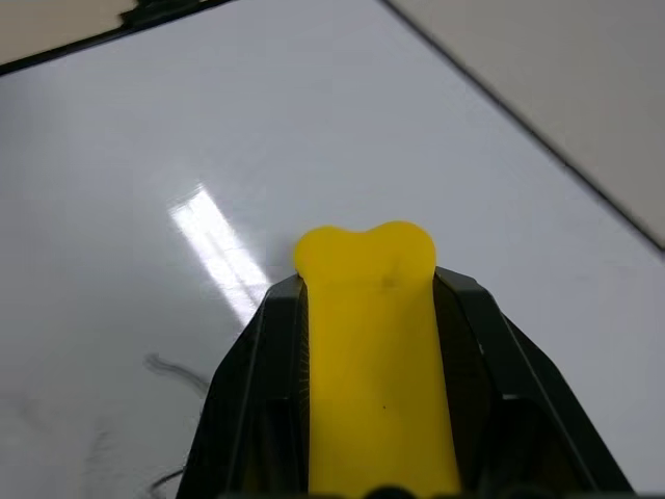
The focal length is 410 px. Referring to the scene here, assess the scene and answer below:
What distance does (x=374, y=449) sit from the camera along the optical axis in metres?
0.073

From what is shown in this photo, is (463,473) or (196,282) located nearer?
(463,473)

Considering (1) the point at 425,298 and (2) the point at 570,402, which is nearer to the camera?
(2) the point at 570,402

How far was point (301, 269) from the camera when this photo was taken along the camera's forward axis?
93 mm

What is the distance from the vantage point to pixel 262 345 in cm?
6.7

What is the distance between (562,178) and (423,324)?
9.7cm

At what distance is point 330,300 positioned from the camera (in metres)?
0.088

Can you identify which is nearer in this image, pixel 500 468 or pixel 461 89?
pixel 500 468

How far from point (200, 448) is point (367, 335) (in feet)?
0.128

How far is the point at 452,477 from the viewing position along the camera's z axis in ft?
0.229

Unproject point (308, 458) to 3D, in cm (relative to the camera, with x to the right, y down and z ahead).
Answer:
(-0.3, 3.6, 6.9)

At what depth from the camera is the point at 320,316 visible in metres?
0.087

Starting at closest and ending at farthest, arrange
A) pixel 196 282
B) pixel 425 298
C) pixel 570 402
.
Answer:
pixel 570 402, pixel 425 298, pixel 196 282

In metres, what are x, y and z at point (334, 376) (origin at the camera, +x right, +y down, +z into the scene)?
(0.001, 0.025, 0.080)

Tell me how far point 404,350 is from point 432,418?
0.044 feet

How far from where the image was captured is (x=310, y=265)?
0.093 metres

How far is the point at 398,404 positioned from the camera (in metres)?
0.076

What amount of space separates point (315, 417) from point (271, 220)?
0.074m

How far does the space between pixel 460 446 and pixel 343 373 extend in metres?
0.024

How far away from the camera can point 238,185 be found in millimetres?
141

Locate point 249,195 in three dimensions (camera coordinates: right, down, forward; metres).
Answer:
(-0.026, -0.018, 0.139)

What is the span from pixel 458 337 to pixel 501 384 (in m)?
0.013

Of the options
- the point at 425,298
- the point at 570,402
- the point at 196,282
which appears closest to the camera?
the point at 570,402
